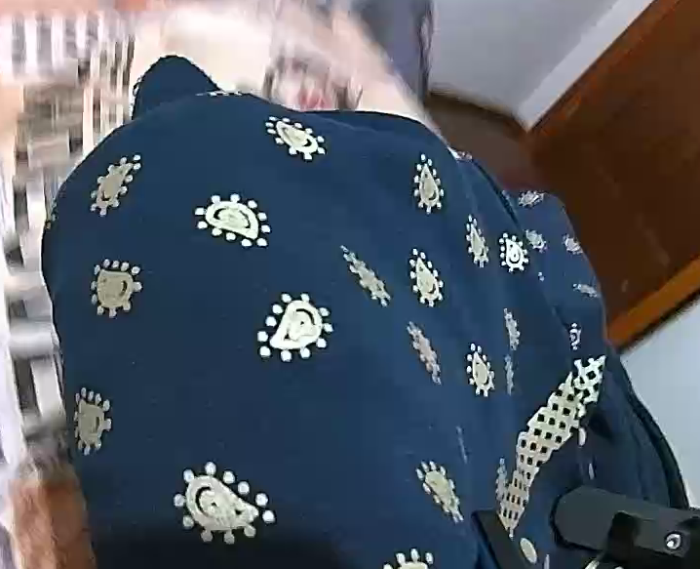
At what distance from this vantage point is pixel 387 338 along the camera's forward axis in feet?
0.31

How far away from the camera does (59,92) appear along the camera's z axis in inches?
12.49

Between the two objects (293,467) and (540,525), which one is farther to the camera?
(540,525)

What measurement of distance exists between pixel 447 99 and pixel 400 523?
199.5 centimetres

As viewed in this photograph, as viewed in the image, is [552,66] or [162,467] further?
[552,66]

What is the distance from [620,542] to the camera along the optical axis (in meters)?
0.16

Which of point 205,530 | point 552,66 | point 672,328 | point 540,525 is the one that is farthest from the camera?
point 552,66

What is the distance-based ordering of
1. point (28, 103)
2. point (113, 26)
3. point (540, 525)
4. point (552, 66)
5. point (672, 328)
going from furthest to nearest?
point (552, 66) > point (672, 328) > point (113, 26) > point (28, 103) > point (540, 525)

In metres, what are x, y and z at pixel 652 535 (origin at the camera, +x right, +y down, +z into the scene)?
(0.094, 0.073, 0.154)

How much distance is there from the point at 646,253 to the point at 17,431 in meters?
1.92

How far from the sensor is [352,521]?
75 millimetres

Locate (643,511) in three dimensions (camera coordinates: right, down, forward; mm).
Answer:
(93, 67, 161)

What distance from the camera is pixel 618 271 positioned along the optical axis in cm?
184.5

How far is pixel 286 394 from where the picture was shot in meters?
0.08

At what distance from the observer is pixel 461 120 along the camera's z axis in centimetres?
196.3

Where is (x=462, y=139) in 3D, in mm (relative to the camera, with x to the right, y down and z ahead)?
(363, -478, 1886)

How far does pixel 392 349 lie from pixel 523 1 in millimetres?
1878

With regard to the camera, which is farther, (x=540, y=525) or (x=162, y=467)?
(x=540, y=525)

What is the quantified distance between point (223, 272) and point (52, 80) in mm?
311

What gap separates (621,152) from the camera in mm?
1840

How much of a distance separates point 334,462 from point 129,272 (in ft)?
0.14

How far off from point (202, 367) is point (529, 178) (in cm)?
207.8

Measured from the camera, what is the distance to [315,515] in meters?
0.07
